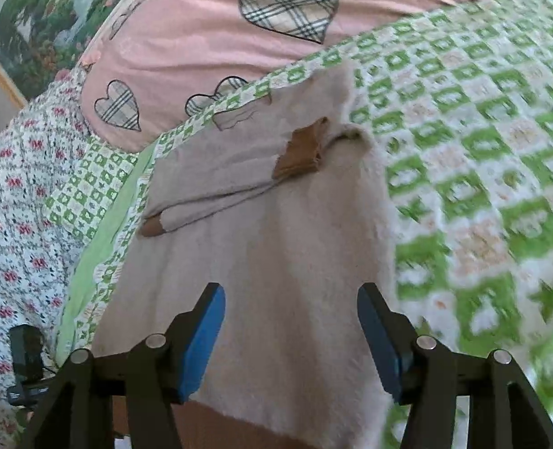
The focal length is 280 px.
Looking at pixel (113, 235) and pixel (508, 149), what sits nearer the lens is pixel (508, 149).
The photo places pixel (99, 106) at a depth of 737 mm.
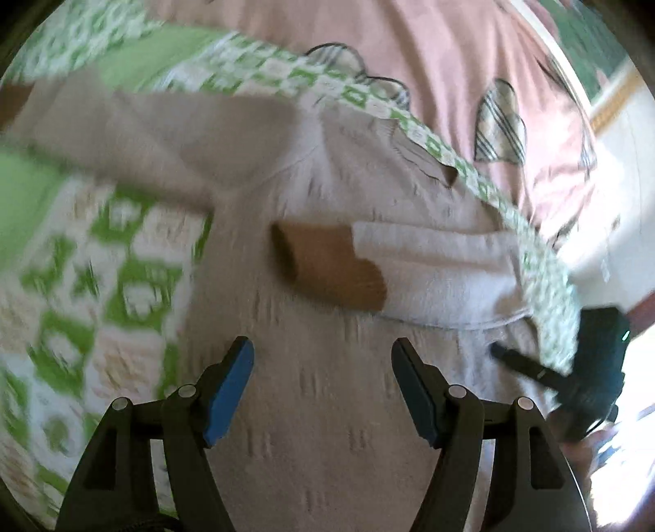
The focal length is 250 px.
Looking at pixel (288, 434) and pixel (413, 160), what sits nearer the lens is pixel (288, 434).
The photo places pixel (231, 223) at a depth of 150 mm.
